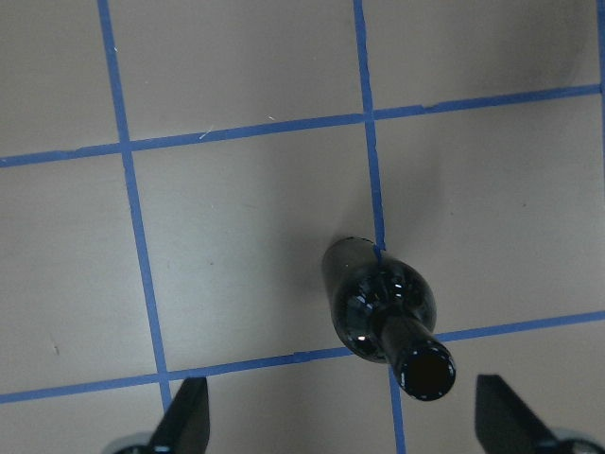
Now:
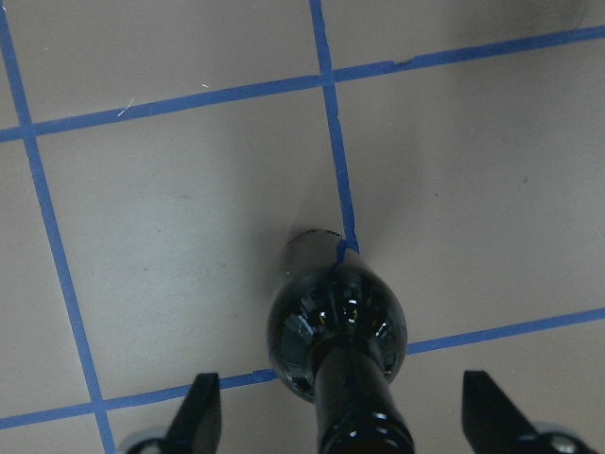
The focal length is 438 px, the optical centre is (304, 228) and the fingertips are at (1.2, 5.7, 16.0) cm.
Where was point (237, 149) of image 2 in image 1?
[293, 170]
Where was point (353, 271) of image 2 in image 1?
[396, 264]
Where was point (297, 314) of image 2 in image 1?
[356, 295]
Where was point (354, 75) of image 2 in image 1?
[390, 115]
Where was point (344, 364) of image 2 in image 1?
[400, 323]
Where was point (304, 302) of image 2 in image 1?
[362, 286]
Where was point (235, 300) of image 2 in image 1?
[283, 292]
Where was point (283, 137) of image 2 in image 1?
[330, 162]
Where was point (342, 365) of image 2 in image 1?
[398, 324]
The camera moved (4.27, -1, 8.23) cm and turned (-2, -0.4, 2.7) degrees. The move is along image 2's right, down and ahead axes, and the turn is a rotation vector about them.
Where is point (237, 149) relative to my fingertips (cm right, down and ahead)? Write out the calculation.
In image 1: (293, 170)
Lens distortion: small
Without the rotation = (293, 170) rotated by (2, 0.4, -2.7) degrees = (293, 155)
Parallax in x = 293 - 237 = 56 px
Pixels from centre = 293 - 304 = -11 px
Depth = (focal length * move right - pixels from centre * move ahead) / parallax = (438 * 4.27 - (-11) * 8.23) / 56 = (1870.26 - (-90.53)) / 56 = 1960.79 / 56 = 35.0 cm
Right of the camera = (x - centre x) * depth / focal length = (237 - 304) * 35.0 / 438 = -5.4 cm
Down from the camera = (y - centre y) * depth / focal length = (149 - 228) * 35.0 / 438 = -6.3 cm
From the fingertips = (right, down, depth) - fingertips = (-5.4, -6.3, 35.0) - (1.2, 5.7, 16.0) = (-6.6, -12.0, 19.0) cm
Would the fingertips close on that exact spot? no
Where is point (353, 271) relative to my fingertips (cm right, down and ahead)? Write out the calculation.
In image 1: (396, 264)
Lens distortion: small
Without the rotation = (396, 264) rotated by (2, 0.4, -2.7) degrees = (400, 244)
Parallax in x = 400 - 353 = 47 px
Pixels from centre = 400 - 304 = 96 px
Depth = (focal length * move right - pixels from centre * move ahead) / parallax = (438 * 4.27 - 96 * 8.23) / 47 = (1870.26 - 790.08) / 47 = 1080.18 / 47 = 23.0 cm
Right of the camera = (x - centre x) * depth / focal length = (353 - 304) * 23.0 / 438 = 2.6 cm
Down from the camera = (y - centre y) * depth / focal length = (271 - 228) * 23.0 / 438 = 2.3 cm
From the fingertips = (right, down, depth) - fingertips = (2.6, 2.3, 23.0) - (1.2, 5.7, 16.0) = (1.4, -3.4, 7.0) cm
Would the fingertips close on that exact spot? no
